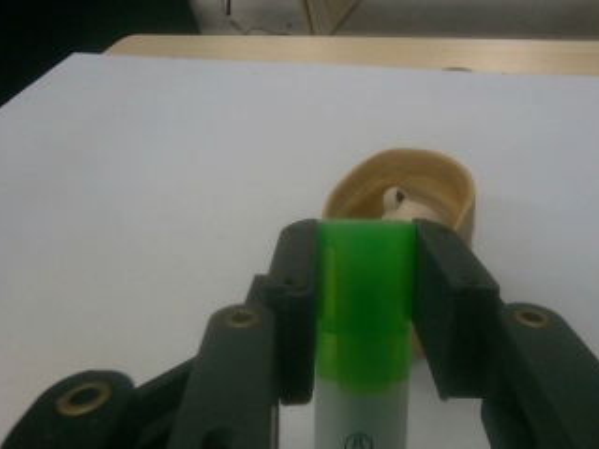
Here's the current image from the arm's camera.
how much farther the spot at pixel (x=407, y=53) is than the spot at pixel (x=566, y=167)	17.4 centimeters
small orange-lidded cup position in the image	not visible
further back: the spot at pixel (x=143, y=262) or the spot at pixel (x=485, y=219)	the spot at pixel (x=143, y=262)
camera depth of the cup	15.9 centimeters
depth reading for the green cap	9.1 centimeters
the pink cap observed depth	no pink cap in view
